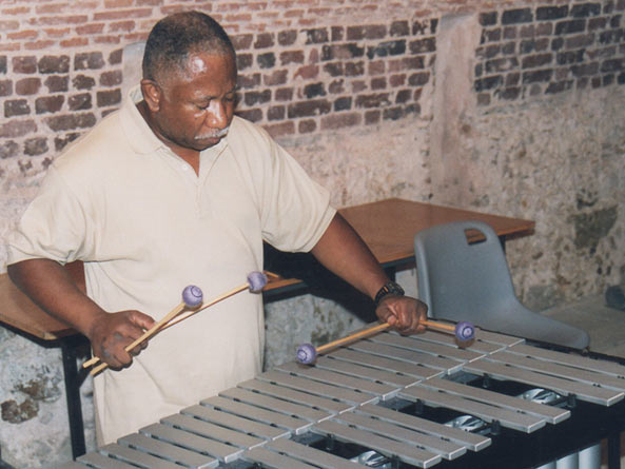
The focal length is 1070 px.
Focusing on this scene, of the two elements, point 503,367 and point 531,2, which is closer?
point 503,367

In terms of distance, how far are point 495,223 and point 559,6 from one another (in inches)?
60.5

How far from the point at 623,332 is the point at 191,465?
12.7ft

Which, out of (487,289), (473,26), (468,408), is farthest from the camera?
(473,26)

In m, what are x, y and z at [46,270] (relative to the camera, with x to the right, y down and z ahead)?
(-0.64, 0.09, 2.57)

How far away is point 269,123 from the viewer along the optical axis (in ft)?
15.3

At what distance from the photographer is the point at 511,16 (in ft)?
17.6

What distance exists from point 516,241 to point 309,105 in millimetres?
1519

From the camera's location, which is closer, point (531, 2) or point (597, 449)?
point (597, 449)

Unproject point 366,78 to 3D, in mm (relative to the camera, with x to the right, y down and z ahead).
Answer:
(250, -726, 4966)

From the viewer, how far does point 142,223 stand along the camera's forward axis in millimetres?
2620

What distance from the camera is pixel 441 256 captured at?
3.95m

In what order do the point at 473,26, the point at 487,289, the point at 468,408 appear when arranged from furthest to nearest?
1. the point at 473,26
2. the point at 487,289
3. the point at 468,408

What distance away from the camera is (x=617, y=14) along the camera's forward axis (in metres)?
5.79

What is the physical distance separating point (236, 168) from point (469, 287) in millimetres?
1545

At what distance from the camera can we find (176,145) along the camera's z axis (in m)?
2.70

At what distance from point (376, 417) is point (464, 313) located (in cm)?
168

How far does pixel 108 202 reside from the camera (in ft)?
8.53

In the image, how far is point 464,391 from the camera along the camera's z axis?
8.37ft

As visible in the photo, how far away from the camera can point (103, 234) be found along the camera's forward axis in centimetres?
262

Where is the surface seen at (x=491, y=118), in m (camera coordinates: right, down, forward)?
(0.91, -0.59, 5.42)

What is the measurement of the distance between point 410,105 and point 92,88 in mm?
1698

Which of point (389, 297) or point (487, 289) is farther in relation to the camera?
point (487, 289)
